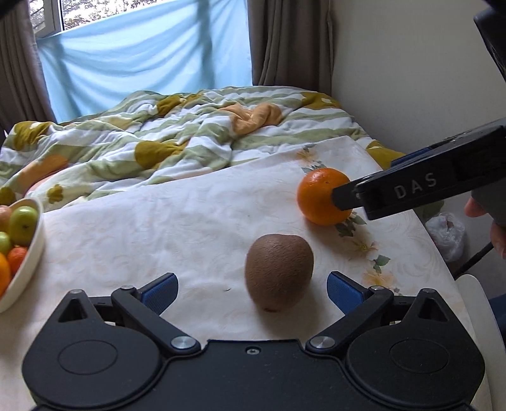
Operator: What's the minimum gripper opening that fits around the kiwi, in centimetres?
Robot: Around 4.9 cm across.
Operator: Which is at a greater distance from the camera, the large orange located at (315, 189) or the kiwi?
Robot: That would be the large orange.
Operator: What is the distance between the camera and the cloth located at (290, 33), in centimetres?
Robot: Roughly 93.9 cm from the viewpoint.
